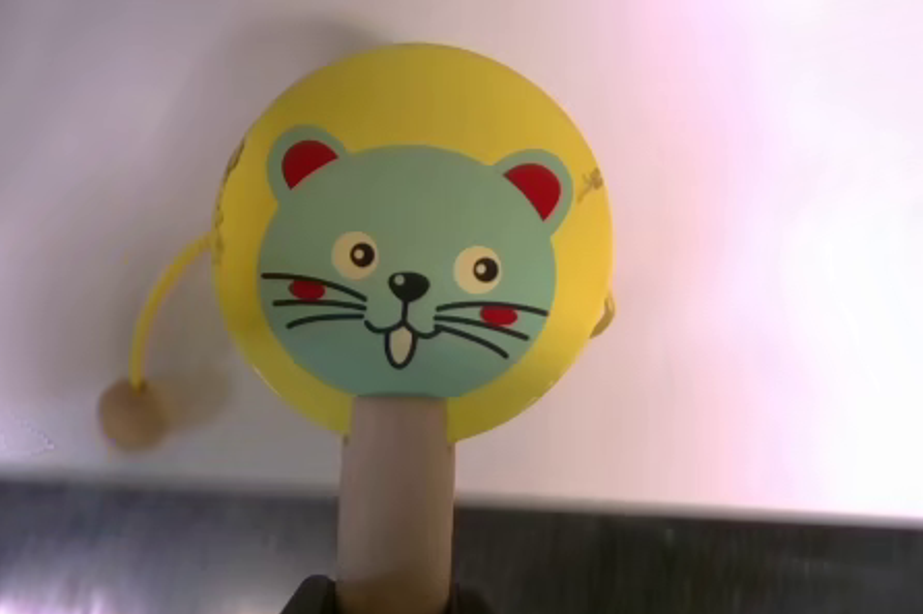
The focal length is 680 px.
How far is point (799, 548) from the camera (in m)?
0.279
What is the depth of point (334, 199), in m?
0.080
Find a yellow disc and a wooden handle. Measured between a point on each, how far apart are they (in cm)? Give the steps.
Yellow disc: pixel (414, 240), depth ≈ 7.8 cm
Wooden handle: pixel (396, 484), depth ≈ 8.2 cm
Gap across the image ≈ 2.9 cm
Depth gap = 8.2 - 7.8 = 0.4 cm
Distance = √(gap across the image² + depth gap²) = √(2.9² + 0.4²) = 2.9 cm
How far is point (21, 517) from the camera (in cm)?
19.7
